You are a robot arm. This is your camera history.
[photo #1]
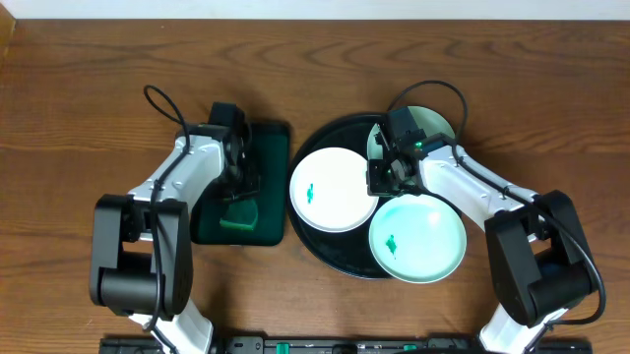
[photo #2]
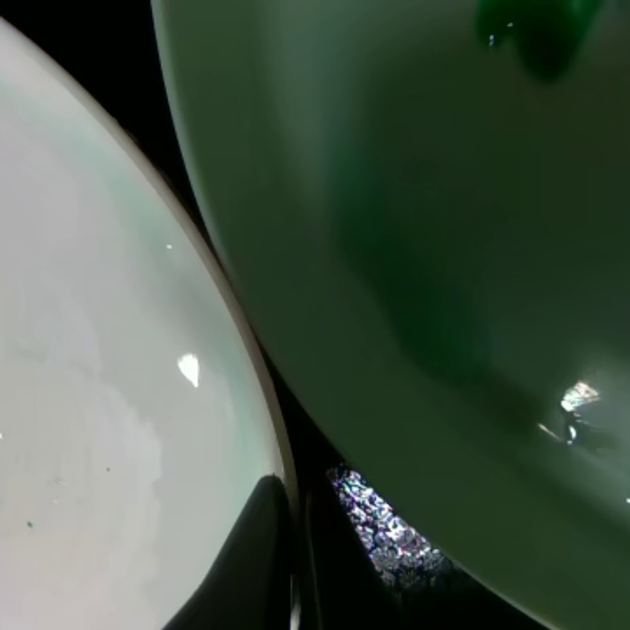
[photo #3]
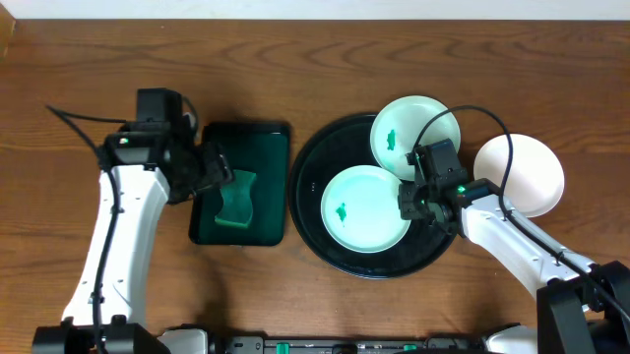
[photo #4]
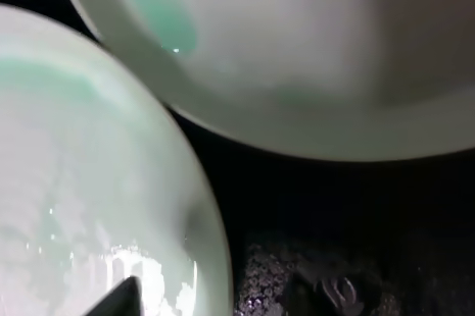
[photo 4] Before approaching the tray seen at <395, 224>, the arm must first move 6.1 cm right and 1.4 cm up.
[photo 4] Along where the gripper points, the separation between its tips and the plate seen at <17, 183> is 4.0 cm.
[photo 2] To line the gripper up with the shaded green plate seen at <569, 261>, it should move 4.0 cm right and 4.5 cm up.
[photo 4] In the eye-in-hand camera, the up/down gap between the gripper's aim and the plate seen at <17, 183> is 1.9 cm up.
